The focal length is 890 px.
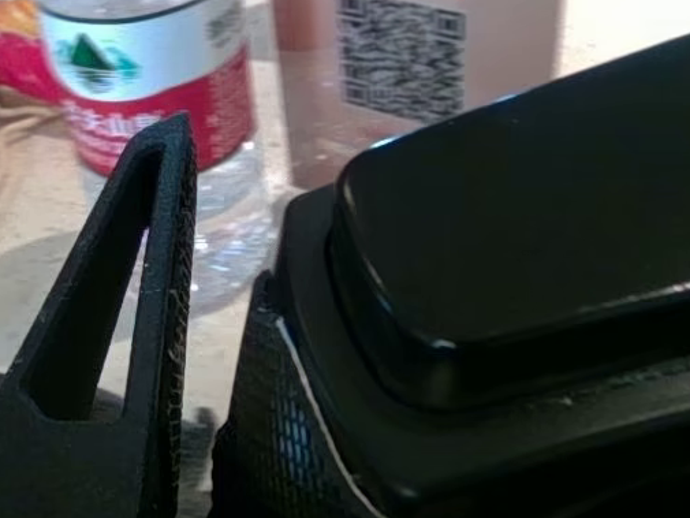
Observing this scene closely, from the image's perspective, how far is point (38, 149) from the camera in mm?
393

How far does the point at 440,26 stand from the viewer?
26.9 cm

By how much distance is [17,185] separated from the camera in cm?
37.4

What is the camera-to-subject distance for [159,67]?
0.248 meters

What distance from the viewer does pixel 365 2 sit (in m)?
0.278

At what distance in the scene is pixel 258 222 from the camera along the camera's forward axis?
1.030 feet

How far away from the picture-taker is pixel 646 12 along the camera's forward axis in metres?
0.451

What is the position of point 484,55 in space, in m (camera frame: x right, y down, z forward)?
(0.041, -0.061, 0.268)

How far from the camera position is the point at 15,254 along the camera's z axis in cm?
34.1

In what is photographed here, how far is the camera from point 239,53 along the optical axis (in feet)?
0.880
